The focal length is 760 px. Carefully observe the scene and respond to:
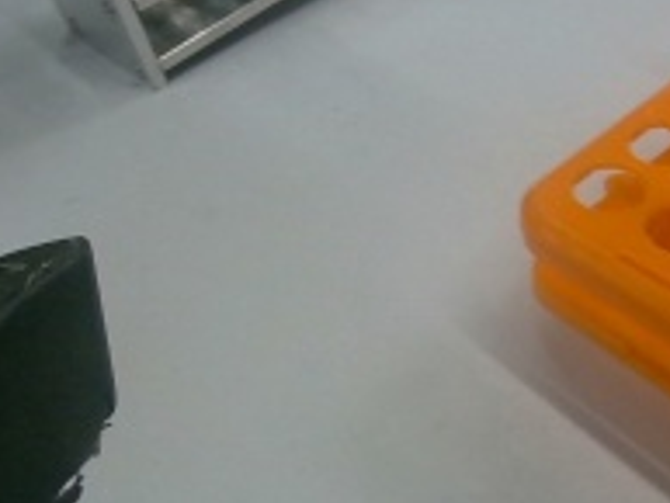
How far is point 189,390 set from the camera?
23.2 cm

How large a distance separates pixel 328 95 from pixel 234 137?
4.4 centimetres

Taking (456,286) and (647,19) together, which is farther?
(647,19)

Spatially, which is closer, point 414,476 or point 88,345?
point 88,345

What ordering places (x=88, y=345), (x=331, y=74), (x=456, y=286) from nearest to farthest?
(x=88, y=345), (x=456, y=286), (x=331, y=74)

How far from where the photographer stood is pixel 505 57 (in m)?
0.323

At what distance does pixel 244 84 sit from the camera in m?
0.350

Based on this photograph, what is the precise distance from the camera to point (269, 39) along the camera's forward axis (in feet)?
1.228

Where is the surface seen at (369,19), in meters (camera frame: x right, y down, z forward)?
(0.018, -0.113, 0.369)

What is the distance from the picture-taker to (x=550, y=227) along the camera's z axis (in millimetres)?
180

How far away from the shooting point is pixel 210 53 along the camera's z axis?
0.377m

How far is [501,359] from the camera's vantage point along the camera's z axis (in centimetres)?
21.3

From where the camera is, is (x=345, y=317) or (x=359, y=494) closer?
(x=359, y=494)

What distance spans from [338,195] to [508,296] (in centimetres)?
8.1

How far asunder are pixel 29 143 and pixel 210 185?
102mm

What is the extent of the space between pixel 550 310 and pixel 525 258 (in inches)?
1.39

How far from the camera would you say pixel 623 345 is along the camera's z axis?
0.184 metres

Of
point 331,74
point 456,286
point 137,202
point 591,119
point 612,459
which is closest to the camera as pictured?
point 612,459

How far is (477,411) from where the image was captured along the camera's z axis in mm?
203

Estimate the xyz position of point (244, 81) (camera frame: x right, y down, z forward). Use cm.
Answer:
(-4.0, -7.8, 35.3)

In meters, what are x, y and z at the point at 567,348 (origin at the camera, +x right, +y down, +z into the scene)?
(0.067, 0.028, 0.210)

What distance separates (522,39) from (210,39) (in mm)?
146

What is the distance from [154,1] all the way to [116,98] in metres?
0.050
